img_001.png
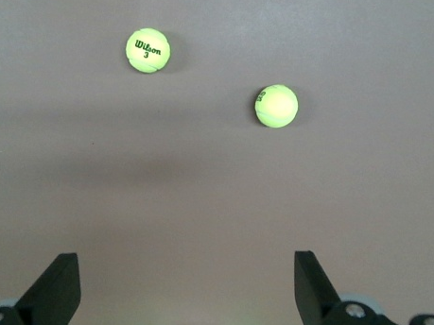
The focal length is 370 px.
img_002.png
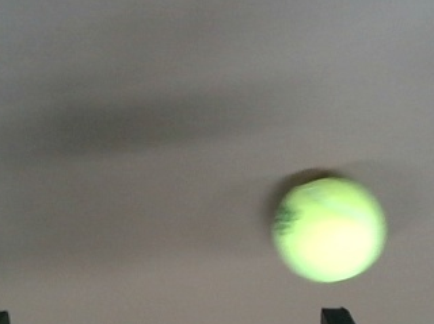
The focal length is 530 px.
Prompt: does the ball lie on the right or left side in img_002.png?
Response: Right

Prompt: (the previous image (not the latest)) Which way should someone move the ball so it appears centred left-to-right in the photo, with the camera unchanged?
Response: Right

